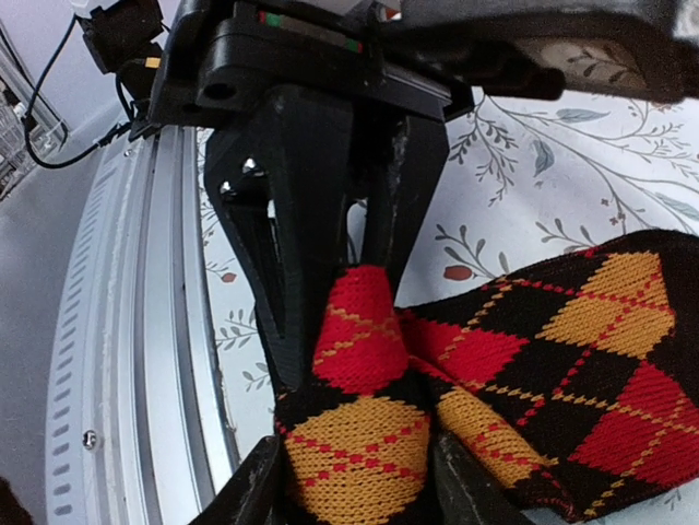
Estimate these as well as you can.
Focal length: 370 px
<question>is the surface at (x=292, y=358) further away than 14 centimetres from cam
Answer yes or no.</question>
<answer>no</answer>
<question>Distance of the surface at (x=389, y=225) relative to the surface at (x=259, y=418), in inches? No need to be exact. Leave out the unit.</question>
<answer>3</answer>
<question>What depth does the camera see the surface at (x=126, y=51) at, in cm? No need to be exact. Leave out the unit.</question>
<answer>30</answer>
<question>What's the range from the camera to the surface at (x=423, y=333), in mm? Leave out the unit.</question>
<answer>114</answer>
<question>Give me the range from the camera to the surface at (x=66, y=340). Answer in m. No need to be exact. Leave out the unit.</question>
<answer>0.18</answer>
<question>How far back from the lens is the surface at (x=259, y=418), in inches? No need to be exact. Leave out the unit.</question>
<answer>5</answer>
